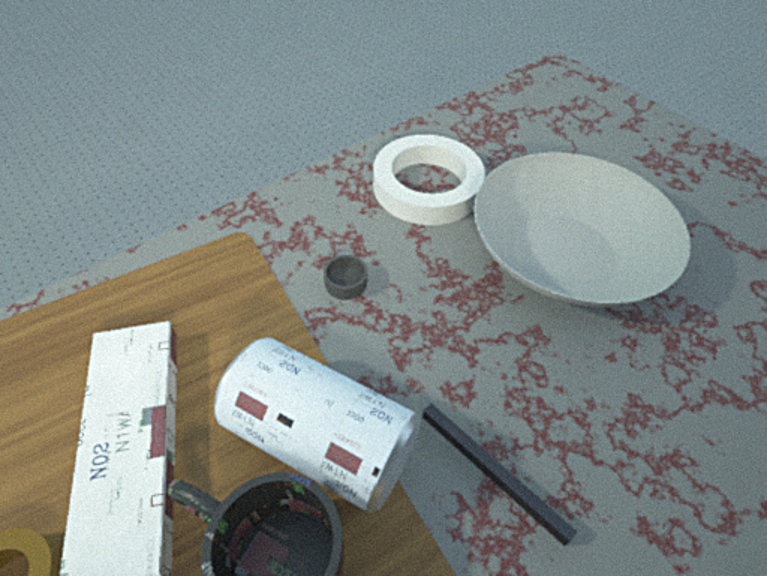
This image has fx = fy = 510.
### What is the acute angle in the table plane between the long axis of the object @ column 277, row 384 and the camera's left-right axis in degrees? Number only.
29

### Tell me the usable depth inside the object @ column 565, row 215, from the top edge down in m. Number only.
0.04

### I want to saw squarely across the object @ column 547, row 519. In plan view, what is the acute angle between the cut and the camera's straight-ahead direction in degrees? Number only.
45

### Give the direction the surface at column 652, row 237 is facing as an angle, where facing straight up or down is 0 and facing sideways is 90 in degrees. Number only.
43

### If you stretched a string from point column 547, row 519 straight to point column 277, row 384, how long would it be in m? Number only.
0.19

